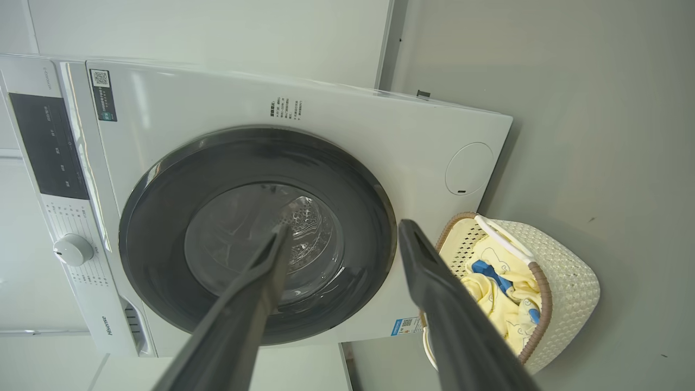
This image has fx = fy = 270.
### Estimate the distance between the camera and the spot at x=554, y=72. I need it in millimetres. Just the number.
450

### Using depth, how far is the spot at x=196, y=54 from the spot at x=554, y=72? I need it in millimetres. Just the number.
952

### At what distance from the camera does the spot at x=295, y=372 appear? I need it in millimetres. Just the number.
1244

### Along the viewing direction, how far away is the spot at x=196, y=54? I need it in millimetres. Just the number.
849

### What's the range from the camera to the spot at x=200, y=275? I need it in millimetres. Just the number.
502

### Which would the camera see as farther away: the spot at x=539, y=283 or the spot at x=79, y=364?
spot at x=79, y=364

